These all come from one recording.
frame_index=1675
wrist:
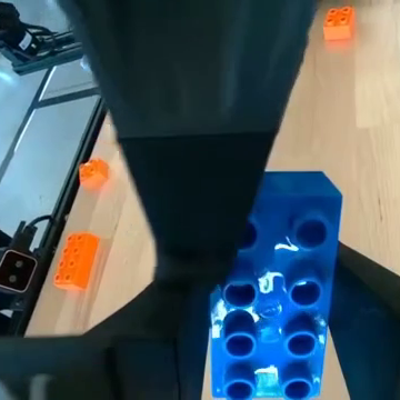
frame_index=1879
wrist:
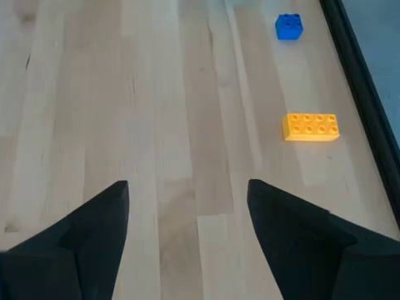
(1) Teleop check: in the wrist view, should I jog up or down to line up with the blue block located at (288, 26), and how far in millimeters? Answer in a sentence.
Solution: On the wrist cam picture, the blue block located at (288, 26) is away from where the fingers aim, vertically, by 88 millimeters up.
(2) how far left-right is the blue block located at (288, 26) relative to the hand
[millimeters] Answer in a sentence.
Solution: Seen from the wrist camera, the blue block located at (288, 26) is offset from the fingertips by 182 millimeters to the right.
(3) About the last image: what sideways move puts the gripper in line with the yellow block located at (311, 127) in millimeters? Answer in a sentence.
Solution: The TCP must translate sideways to align with the yellow block located at (311, 127), by 182 millimeters to the right.
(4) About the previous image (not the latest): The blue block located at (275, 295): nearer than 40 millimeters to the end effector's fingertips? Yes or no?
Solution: Yes
